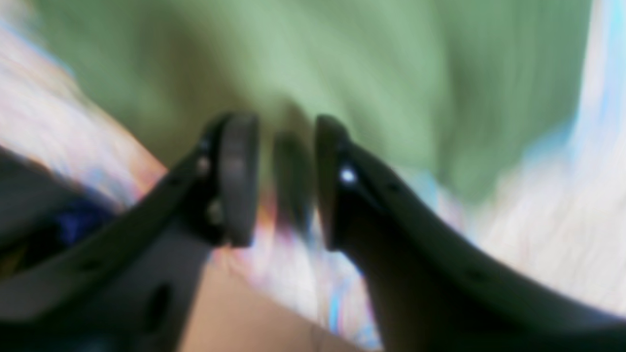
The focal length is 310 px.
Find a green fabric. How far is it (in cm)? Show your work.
Pixel: (419, 42)
Opposite edges: (76, 74), (579, 74)
Span in the image = 579 − 76 = 503 px
Real span ≈ 25.8 cm
Distance from the camera = focal length × real span ÷ span in the image = 310 × 25.8 ÷ 503 = 15.9 cm
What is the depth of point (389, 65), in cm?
15.5
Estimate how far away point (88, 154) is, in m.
0.187
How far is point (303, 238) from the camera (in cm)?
18.1
